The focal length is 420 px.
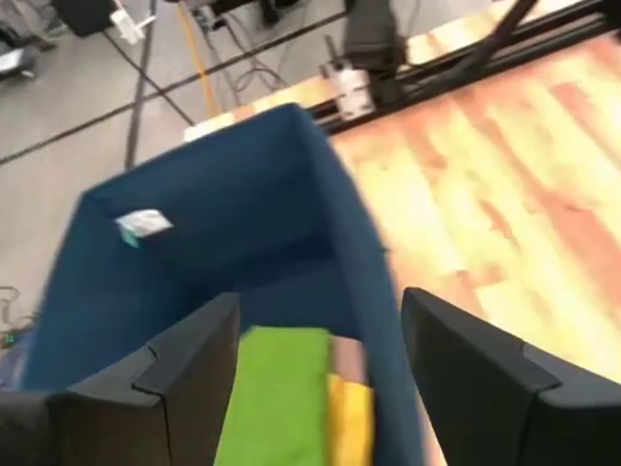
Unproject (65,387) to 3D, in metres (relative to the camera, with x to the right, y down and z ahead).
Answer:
(-0.226, 0.142, 0.369)

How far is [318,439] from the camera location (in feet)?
1.359

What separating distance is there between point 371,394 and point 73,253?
35.5 centimetres

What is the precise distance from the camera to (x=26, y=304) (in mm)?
2166

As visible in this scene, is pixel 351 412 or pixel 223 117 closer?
pixel 351 412

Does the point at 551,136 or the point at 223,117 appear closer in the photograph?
the point at 551,136

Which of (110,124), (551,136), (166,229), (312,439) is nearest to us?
(312,439)

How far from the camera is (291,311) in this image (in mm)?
584

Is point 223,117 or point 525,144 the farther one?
point 223,117

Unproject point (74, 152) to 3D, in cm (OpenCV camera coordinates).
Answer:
(-170.6, -58.4, 292.3)

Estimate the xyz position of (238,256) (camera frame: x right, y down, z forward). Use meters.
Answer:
(-0.102, 0.034, 0.587)

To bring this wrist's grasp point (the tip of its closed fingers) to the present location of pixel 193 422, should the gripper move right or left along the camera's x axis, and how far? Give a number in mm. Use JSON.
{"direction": "left", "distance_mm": 23}

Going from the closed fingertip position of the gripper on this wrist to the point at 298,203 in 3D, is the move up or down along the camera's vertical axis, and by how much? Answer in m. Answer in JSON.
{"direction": "up", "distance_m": 0.057}

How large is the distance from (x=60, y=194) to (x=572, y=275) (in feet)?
9.643

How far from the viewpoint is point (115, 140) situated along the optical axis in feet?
9.285

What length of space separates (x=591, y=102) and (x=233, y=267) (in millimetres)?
592

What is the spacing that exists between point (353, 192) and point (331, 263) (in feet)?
0.906

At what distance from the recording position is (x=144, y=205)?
48.6 cm

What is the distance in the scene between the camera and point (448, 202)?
2.053 ft

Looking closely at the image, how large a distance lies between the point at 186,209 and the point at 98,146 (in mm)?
2764

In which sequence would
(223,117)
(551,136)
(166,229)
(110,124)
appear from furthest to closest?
(110,124) > (223,117) > (551,136) > (166,229)

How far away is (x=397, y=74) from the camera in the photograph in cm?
77.6

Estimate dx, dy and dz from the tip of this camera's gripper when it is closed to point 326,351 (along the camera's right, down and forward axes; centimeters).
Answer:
(1.3, 11.3, 36.3)

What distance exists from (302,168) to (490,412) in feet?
1.439

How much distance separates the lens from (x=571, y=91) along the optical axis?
67.9 cm

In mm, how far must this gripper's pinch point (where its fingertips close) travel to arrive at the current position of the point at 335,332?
450

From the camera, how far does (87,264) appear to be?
43.5cm
